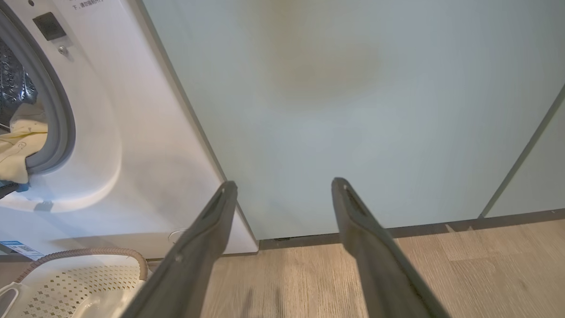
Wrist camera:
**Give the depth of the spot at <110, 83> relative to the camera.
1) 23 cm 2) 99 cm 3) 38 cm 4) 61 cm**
1)

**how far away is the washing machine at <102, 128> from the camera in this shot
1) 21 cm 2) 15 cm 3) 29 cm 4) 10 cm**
3)

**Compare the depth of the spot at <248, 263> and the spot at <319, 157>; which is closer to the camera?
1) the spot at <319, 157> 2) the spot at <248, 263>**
1)

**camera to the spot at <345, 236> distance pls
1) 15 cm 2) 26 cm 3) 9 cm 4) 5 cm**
3)

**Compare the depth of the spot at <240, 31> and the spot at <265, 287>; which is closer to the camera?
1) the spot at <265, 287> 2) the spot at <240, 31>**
2)

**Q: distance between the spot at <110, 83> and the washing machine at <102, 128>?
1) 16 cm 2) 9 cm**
2)

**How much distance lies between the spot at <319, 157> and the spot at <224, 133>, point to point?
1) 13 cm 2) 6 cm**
1)

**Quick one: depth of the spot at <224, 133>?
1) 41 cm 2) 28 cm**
2)

